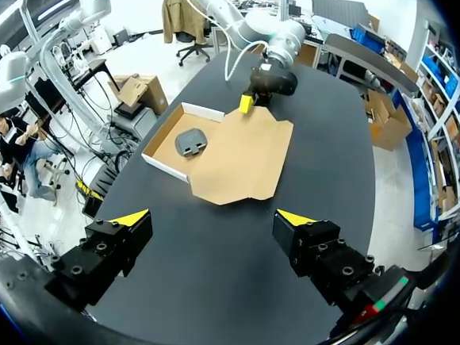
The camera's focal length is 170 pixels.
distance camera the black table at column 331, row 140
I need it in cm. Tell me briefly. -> It's 39.6 centimetres away.
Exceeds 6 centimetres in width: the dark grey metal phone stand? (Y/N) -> Y
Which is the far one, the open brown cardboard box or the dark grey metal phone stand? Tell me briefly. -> The dark grey metal phone stand is deeper.
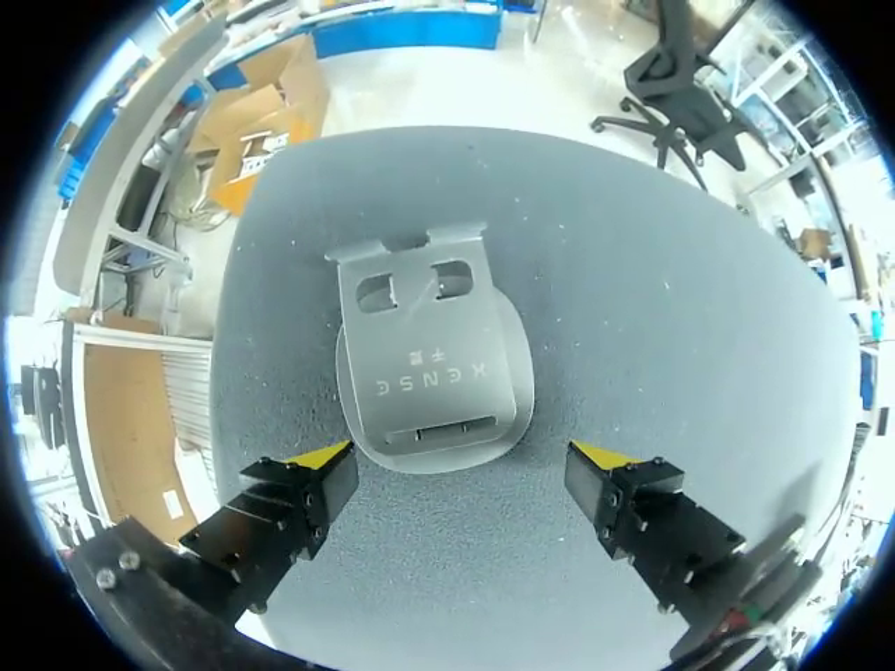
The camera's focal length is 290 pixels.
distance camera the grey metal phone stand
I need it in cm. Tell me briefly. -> It's 10.7 centimetres away.
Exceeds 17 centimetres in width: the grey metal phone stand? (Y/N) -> N
